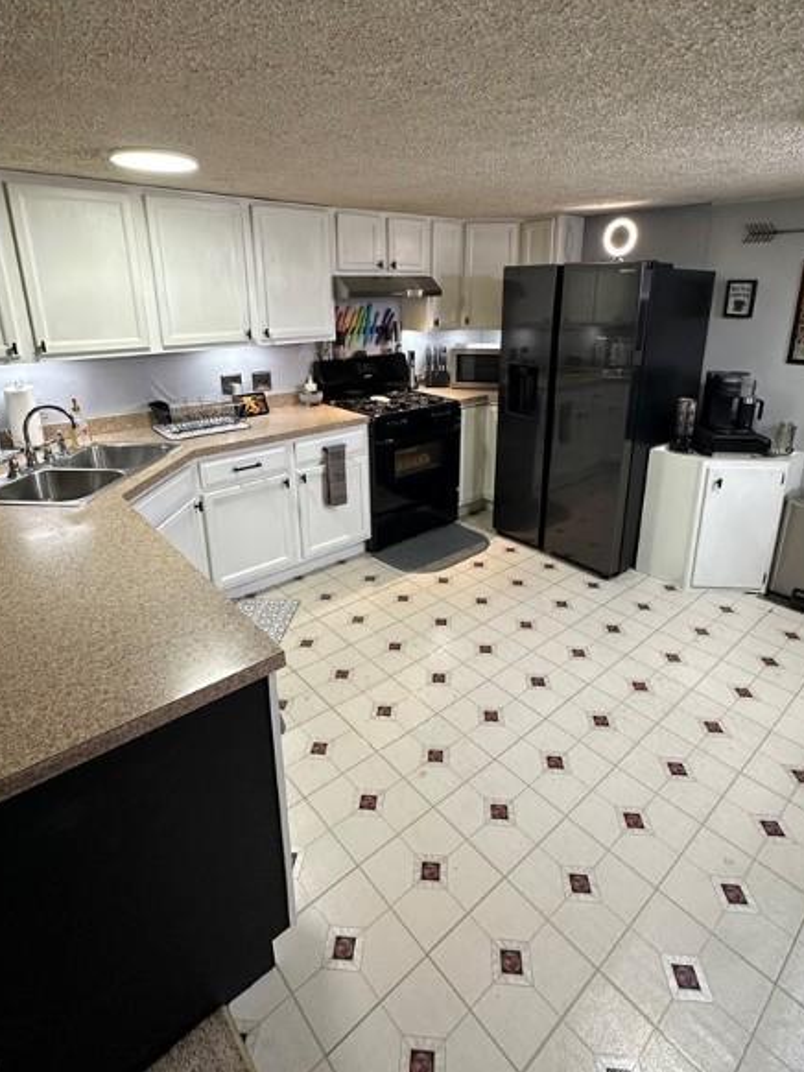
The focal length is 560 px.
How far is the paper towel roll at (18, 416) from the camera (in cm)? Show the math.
Opposite edges: (21, 384), (32, 447)
Real span ≈ 28.5 cm
Apparent span = sqrt((32 - 21)^2 + (447 - 384)^2) = 64 px
Depth = focal length * real span / apparent span = 560 * 28.5 / 64 = 249.4 cm
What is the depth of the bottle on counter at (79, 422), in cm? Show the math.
Opposite edges: (75, 396), (85, 447)
Real span ≈ 26.5 cm
Apparent span = sqrt((85 - 75)^2 + (447 - 396)^2) = 52 px
Depth = focal length * real span / apparent span = 560 * 26.5 / 52 = 285.4 cm
